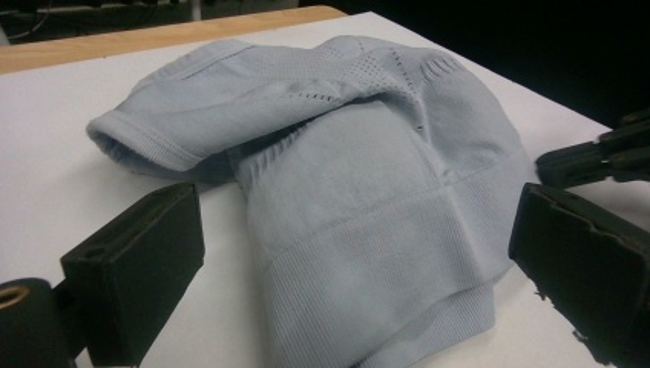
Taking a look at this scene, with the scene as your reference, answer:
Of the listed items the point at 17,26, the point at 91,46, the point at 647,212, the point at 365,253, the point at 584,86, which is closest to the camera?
the point at 365,253

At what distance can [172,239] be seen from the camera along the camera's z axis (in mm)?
75

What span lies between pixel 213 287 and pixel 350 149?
0.333ft

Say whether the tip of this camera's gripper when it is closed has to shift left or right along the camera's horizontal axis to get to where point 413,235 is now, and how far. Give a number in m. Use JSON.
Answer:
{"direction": "right", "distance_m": 0.033}

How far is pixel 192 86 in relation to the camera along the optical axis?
205 millimetres

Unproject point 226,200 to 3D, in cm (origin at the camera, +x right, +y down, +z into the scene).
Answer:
(-6.4, 1.0, 21.6)

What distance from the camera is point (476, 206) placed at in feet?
0.609

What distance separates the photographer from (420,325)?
0.165 meters

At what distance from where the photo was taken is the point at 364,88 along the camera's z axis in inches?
7.47

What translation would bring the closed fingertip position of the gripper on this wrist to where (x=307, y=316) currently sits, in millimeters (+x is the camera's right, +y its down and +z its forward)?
(-17, 47, 24)

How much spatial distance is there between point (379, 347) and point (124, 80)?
29.6 centimetres

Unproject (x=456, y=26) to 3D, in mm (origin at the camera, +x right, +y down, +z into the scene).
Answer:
(305, -368, 770)

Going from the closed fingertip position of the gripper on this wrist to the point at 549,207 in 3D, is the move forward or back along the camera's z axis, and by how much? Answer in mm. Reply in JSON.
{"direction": "back", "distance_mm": 43}

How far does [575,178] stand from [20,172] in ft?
1.227

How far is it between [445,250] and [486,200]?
45 mm

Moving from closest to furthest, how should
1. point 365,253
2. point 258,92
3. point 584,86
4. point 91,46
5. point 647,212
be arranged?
point 365,253
point 258,92
point 647,212
point 91,46
point 584,86

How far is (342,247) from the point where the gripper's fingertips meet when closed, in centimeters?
4.3

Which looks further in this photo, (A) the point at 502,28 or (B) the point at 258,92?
(A) the point at 502,28

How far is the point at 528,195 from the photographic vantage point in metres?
0.077

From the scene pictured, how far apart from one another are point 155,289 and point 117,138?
0.393 ft

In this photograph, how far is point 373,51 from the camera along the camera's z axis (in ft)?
0.717

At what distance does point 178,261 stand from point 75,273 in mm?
23

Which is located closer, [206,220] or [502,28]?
[206,220]

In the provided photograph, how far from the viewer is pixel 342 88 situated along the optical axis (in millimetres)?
186

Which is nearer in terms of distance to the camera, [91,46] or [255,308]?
[255,308]

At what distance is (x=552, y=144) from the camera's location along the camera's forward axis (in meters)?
0.340

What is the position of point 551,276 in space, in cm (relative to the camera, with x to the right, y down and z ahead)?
(4.8, 1.9, 7.0)
